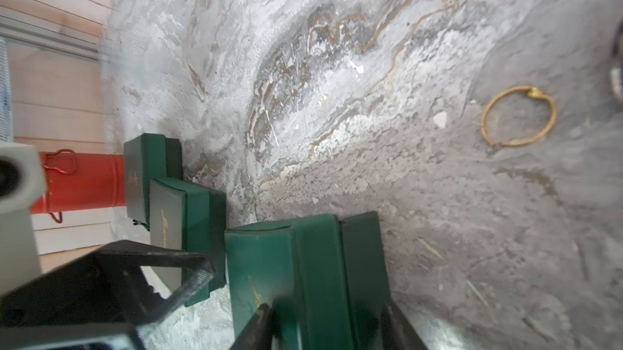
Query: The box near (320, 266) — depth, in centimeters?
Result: 8.9 centimetres
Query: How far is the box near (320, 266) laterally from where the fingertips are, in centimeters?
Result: 0.4 centimetres to the left
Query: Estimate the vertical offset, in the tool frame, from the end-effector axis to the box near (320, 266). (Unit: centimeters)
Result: 2.2 centimetres up
